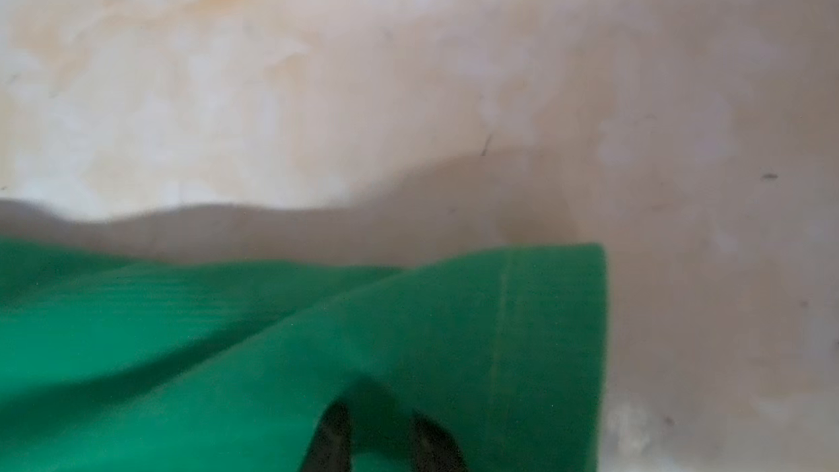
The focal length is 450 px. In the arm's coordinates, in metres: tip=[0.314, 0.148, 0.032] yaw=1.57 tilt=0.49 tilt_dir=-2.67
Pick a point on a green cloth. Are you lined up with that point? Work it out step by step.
Green cloth: pixel (10, 416)
Where the gripper would land: (374, 443)
Offset right in the picture ≈ -0.099 m
Offset up in the picture ≈ -0.006 m, ignoring height (the point only appears above the landing spot because of the viewpoint)
Picture right, in the arm's axes = (cos(yaw), sin(yaw)) = (cos(1.57), sin(1.57)) = (0.001, 1.000)
Picture up, in the arm's axes = (-sin(yaw), cos(yaw)) = (-1.000, 0.001)
Move = offset right × picture right + offset up × picture up = -0.099 × (0.001, 1.000) + (-0.006) × (-1.000, 0.001) = (0.006, -0.099) m
New position = tip + move = (0.314, 0.148) + (0.006, -0.099) = (0.320, 0.049) m
Distance to move = √(0.006² + (-0.099)²) = 0.099 m
Lined up (within 0.02 m)? 0.099 ≥ 0.02, so no
